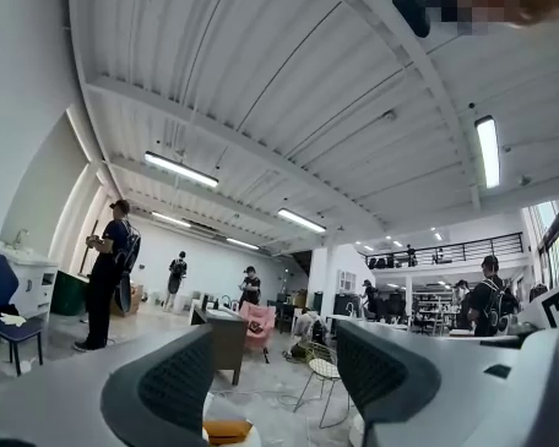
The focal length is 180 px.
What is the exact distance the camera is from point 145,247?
4.567 m

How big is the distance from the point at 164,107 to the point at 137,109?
24.58 inches

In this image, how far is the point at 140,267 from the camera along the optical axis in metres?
4.402

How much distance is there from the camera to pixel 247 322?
1.818 m

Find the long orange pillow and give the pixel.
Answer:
(226,431)

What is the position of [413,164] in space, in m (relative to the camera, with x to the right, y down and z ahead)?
(1.796, -0.808, 2.131)

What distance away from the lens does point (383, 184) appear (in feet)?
8.717

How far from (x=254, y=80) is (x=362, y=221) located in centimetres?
306.1

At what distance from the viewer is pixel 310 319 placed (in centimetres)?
283.3

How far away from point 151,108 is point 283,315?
544.4 cm

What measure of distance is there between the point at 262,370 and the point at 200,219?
160.21 inches

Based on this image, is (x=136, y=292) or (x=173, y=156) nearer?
(x=173, y=156)

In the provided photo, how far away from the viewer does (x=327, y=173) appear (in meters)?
2.681

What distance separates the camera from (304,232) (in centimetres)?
487.5

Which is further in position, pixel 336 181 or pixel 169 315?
pixel 169 315

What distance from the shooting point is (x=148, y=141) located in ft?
7.944

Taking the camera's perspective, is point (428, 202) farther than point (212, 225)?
No

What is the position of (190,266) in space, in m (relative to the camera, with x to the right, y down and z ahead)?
(-2.592, 1.237, 4.968)
